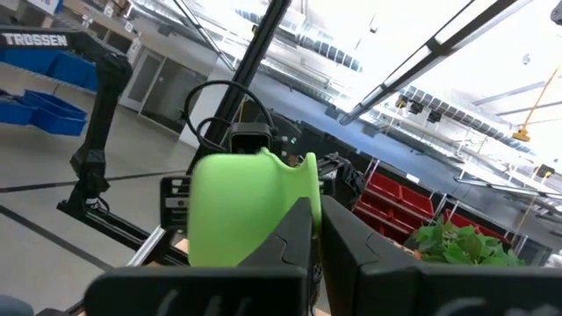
The spot at (540, 108) lies at roughly 3.22 m from the camera.
The additional distance from the camera to the spot at (14, 74), beyond the spot at (234, 112), is 2.24 m.
The range from the camera to the spot at (415, 189) is 4.18 m.
As the crow flies, the spot at (356, 132) to the spot at (188, 78) is 3.08 m.
